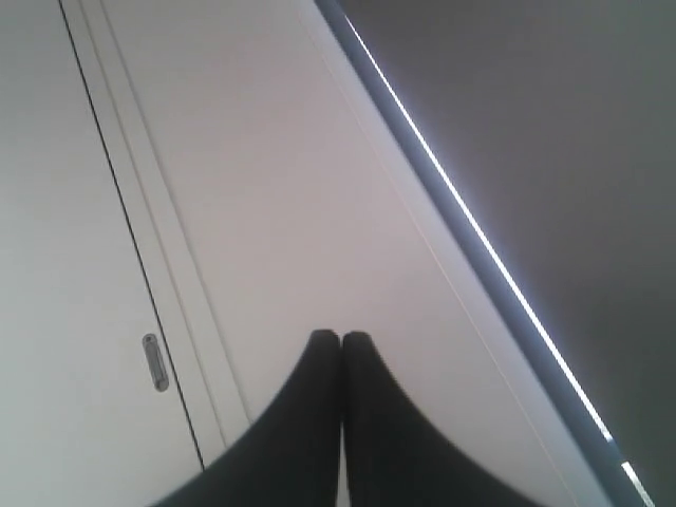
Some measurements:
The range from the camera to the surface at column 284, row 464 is 6.8 cm.
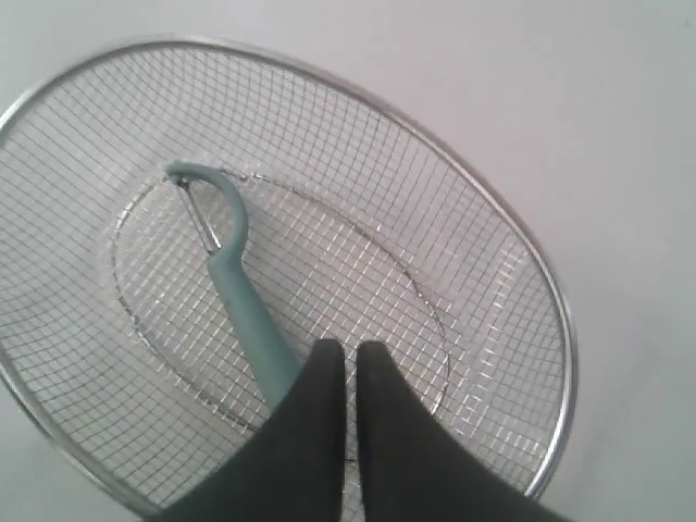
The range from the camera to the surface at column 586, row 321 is 30.4 cm.
